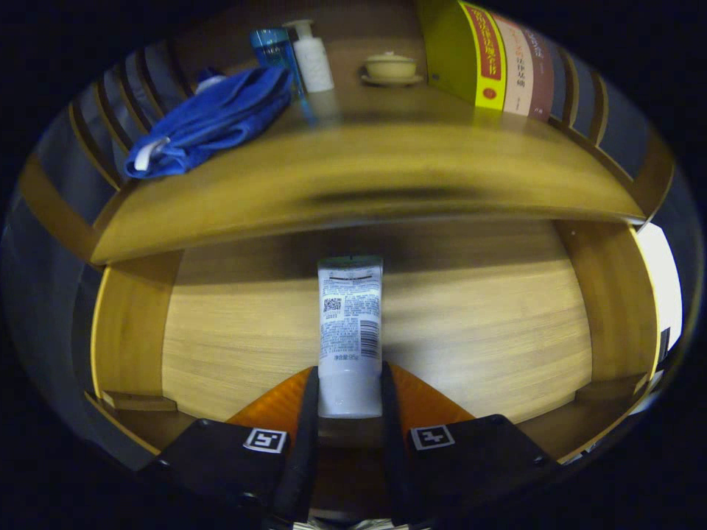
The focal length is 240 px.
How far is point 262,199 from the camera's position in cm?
13.2

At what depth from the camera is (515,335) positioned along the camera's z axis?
0.553ft

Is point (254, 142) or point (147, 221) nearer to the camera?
point (147, 221)

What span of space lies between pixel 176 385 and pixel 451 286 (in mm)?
313

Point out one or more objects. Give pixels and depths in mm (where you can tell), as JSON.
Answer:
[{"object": "white tube", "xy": [350, 324]}, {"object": "countertop", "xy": [359, 173], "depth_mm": 133}, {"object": "open drawer", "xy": [476, 331], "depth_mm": 176}]

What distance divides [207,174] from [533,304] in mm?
324

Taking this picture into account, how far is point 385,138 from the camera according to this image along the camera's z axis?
154mm

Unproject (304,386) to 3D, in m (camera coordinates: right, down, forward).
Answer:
(-0.027, 0.076, 0.114)

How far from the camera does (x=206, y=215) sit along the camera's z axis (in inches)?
5.30

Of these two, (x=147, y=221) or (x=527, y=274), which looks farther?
(x=527, y=274)

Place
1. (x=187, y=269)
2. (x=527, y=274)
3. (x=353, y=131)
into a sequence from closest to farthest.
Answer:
(x=353, y=131), (x=527, y=274), (x=187, y=269)

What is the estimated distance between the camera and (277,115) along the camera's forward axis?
0.208 m

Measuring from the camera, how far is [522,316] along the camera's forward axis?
17.5 cm

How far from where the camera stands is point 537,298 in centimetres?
18.1

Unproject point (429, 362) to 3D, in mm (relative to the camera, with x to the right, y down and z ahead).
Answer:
(61, 88, 170)

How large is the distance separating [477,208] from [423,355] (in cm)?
13.2

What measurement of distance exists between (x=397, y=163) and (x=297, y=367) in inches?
7.49

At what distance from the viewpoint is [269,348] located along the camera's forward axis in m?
0.193
